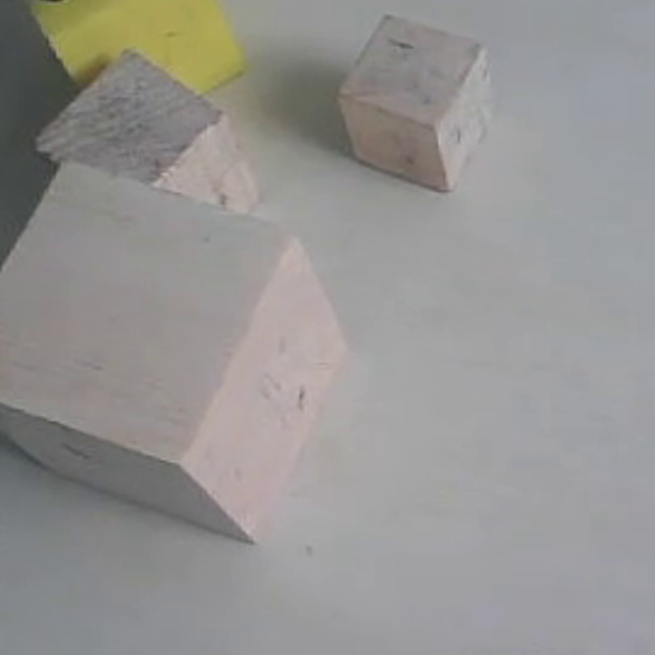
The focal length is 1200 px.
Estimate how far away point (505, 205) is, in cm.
44.5
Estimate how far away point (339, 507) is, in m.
0.405
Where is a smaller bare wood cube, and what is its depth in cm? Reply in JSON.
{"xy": [140, 125], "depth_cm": 40.3}
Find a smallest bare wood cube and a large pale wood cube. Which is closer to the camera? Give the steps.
Smallest bare wood cube: at (415, 93), depth ≈ 41.8 cm
Large pale wood cube: at (157, 349), depth ≈ 34.2 cm
Compare the depths: 34.2 < 41.8
Closer: large pale wood cube
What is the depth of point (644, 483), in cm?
39.7
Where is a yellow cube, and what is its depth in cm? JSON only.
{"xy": [149, 3], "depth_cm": 43.0}
